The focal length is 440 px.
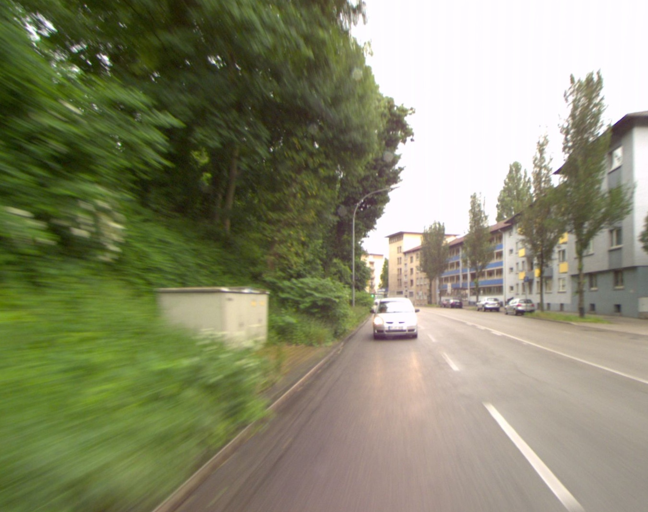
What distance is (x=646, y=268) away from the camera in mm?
23905

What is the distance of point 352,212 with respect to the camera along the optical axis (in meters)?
35.4

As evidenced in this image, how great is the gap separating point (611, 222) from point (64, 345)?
31.7 m

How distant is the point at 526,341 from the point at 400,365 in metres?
5.39

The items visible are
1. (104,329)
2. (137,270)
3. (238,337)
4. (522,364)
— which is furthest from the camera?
(137,270)

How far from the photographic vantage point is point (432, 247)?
253 ft

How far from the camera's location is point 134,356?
5947 mm

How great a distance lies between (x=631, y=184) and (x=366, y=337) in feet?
58.3

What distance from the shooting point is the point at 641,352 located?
31.7ft

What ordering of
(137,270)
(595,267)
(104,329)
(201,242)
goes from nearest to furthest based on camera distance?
(104,329) → (137,270) → (201,242) → (595,267)

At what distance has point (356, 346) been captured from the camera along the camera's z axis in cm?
1479

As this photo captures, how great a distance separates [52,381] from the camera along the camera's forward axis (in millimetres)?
5026

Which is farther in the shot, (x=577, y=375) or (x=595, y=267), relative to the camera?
(x=595, y=267)

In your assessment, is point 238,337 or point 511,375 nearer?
point 511,375

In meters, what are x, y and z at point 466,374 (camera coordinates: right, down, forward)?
(2.85, 2.31, 8.05)

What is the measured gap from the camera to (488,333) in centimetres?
1552

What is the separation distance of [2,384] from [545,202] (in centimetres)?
3257

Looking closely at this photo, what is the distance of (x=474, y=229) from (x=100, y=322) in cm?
5171

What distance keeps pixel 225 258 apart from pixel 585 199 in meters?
19.4

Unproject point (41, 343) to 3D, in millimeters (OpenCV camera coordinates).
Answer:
(-3401, 1126, 6120)

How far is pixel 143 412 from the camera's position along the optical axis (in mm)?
4544

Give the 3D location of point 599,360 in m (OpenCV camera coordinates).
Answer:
(6.21, 2.31, 8.70)
